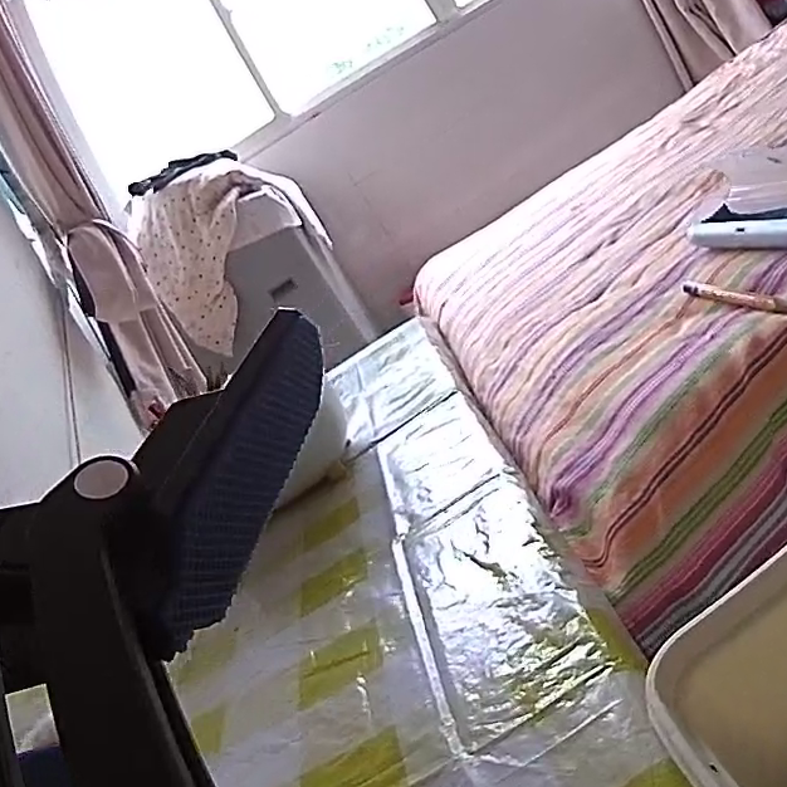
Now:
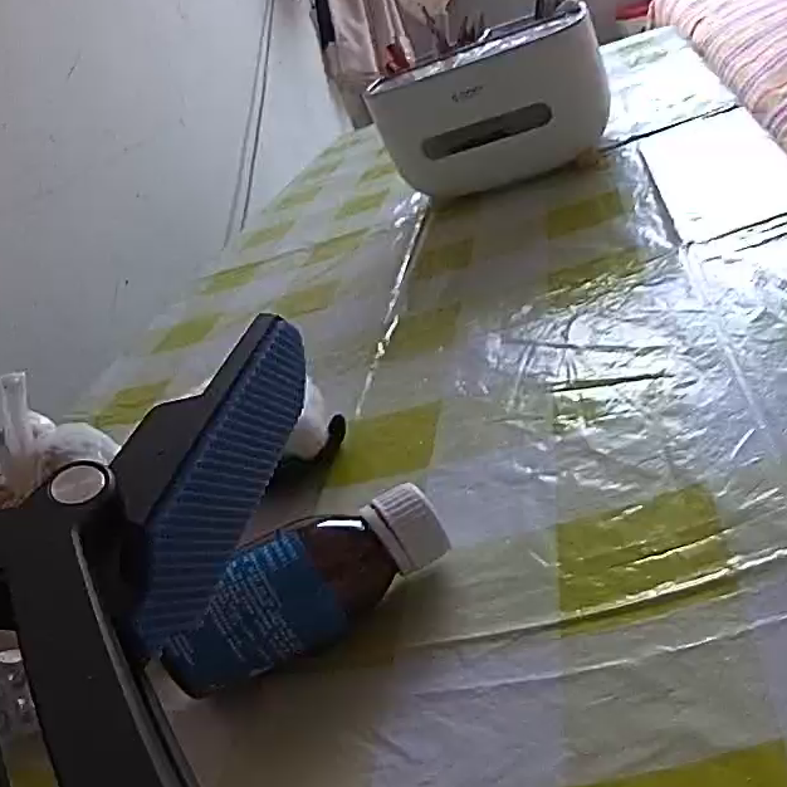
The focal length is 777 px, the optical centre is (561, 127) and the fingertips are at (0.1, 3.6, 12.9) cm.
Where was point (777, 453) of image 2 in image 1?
[442, 694]
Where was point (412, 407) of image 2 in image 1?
[206, 712]
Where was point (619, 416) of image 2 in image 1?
[341, 688]
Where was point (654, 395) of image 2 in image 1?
[366, 667]
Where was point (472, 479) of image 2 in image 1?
[246, 755]
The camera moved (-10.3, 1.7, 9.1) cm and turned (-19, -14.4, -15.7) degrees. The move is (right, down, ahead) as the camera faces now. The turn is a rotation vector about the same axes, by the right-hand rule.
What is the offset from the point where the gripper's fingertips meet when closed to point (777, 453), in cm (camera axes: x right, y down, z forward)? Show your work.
In image 1: (442, 694)
Lens distortion: too large to triangulate
Estimated depth ≈ 24.9 cm
Right of the camera ≈ 7.6 cm
Down from the camera ≈ 11.5 cm
From the fingertips = (right, down, depth) - fingertips = (7.6, 11.5, 24.9) - (0.1, 3.6, 12.9) = (7.5, 7.9, 12.0) cm
Would closing now pinch that exact spot? no
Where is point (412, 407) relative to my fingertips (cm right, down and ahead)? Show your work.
In image 1: (206, 712)
Lens distortion: too large to triangulate
Estimated depth ≈ 36.3 cm
Right of the camera ≈ -7.4 cm
Down from the camera ≈ 14.0 cm
From the fingertips = (right, down, depth) - fingertips = (-7.4, 14.0, 36.3) - (0.1, 3.6, 12.9) = (-7.5, 10.4, 23.4) cm
Would closing now pinch that exact spot? no
